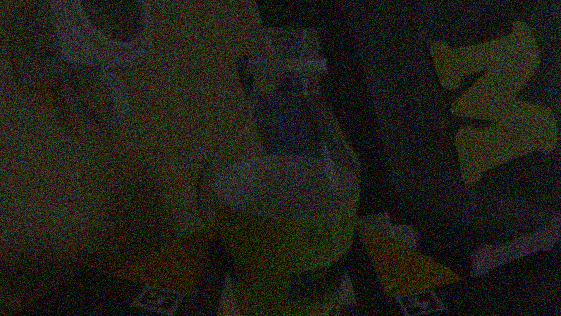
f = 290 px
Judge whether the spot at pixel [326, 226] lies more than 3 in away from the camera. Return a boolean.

true

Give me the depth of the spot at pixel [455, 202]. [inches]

22.3

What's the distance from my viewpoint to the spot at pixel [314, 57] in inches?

3.7

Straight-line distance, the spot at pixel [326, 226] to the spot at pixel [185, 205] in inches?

7.5

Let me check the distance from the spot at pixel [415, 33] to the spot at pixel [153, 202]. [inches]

23.8

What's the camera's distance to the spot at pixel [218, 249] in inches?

4.7

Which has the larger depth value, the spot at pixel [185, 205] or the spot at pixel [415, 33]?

spot at pixel [415, 33]

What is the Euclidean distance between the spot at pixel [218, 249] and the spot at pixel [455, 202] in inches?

24.5

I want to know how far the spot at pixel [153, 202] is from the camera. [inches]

8.6

